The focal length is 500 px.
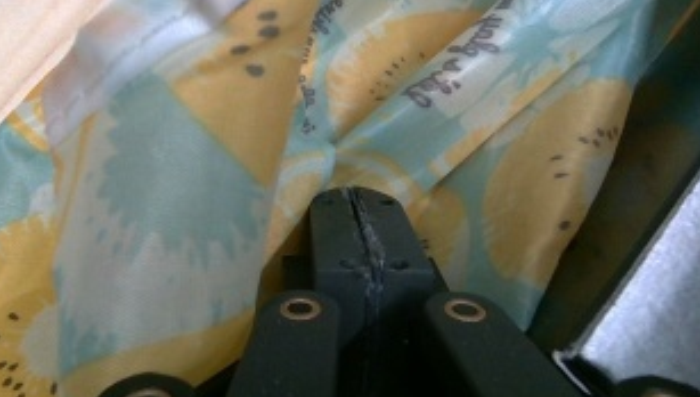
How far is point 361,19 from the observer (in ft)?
0.376

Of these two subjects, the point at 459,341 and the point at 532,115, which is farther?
the point at 532,115

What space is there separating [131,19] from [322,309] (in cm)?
7.9

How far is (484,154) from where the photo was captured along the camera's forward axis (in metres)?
0.107

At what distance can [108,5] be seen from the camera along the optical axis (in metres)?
0.126

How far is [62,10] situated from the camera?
125mm

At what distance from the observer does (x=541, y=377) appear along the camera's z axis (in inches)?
2.38

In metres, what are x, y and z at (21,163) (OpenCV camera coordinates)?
(-0.064, -0.007, 0.091)

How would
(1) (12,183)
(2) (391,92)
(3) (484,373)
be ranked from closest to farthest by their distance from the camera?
(3) (484,373) → (1) (12,183) → (2) (391,92)

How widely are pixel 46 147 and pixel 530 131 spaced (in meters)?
0.098

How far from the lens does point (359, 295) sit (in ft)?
0.257

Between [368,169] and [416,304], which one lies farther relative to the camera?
[368,169]

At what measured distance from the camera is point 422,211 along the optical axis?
10.7 cm

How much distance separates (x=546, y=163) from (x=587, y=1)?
3.4cm

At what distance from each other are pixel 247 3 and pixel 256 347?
0.079 metres

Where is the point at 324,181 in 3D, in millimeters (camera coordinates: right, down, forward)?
(-5, -3, 100)

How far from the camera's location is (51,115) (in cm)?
9.5

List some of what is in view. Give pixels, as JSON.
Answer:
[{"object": "cloth", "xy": [167, 174]}]
